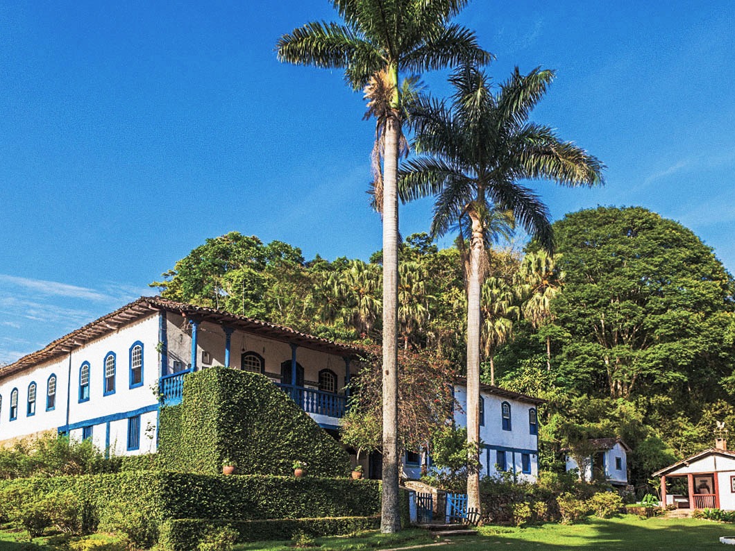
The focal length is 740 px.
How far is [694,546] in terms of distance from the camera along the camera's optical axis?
1933cm

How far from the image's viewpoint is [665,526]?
94.9 ft

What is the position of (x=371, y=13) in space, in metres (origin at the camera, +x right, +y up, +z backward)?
(0.13, 7.92, -22.28)

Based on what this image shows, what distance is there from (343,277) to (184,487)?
988 inches

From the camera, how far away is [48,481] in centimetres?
2308

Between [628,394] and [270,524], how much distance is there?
115 feet

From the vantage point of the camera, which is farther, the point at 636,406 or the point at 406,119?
the point at 636,406

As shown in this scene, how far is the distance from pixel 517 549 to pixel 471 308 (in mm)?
10264

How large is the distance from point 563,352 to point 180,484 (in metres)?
35.4

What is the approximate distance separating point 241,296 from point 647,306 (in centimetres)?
2614

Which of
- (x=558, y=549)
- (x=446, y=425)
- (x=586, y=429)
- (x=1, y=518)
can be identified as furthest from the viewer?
(x=586, y=429)

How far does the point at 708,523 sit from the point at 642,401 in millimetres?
16422

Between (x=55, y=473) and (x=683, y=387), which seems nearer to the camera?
(x=55, y=473)

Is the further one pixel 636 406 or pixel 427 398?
pixel 636 406

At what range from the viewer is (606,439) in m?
44.3

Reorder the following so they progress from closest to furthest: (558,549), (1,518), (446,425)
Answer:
(558,549)
(1,518)
(446,425)

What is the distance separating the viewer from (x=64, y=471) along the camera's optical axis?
2378 cm

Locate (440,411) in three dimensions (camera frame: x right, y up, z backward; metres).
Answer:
(2.60, -4.87, -26.29)

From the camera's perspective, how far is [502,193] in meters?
28.2

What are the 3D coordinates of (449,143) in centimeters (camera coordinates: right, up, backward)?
(306, 494, -2752)

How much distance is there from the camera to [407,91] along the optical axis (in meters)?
23.7

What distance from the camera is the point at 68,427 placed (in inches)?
1190

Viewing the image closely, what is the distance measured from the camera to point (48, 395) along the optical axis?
107 ft
